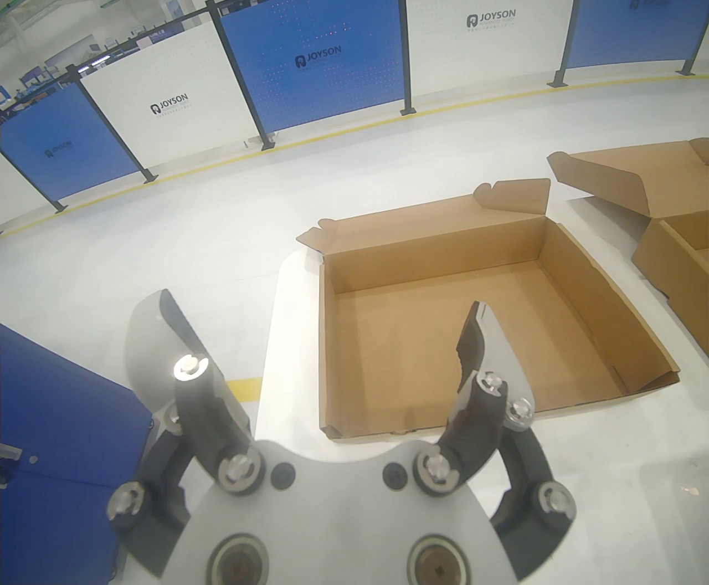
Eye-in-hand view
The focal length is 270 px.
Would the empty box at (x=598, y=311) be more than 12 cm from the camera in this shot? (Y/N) Y
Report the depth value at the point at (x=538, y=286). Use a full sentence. The point at (x=538, y=286) sits 35.2 cm from the camera.
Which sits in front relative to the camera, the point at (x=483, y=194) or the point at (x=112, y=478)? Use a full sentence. Of the two, the point at (x=483, y=194) and the point at (x=112, y=478), the one nearest the camera is the point at (x=483, y=194).
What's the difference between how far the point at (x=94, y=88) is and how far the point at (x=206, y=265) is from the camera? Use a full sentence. The extra depth of the point at (x=94, y=88) over the point at (x=206, y=265) is 58.2 cm.
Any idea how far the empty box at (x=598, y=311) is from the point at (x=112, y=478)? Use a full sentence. The direct distance between the empty box at (x=598, y=311) and the point at (x=112, y=478) works out to 141.2 cm.
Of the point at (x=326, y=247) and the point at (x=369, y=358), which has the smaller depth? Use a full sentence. Depth-wise, of the point at (x=326, y=247) and the point at (x=369, y=358), the nearer is the point at (x=369, y=358).
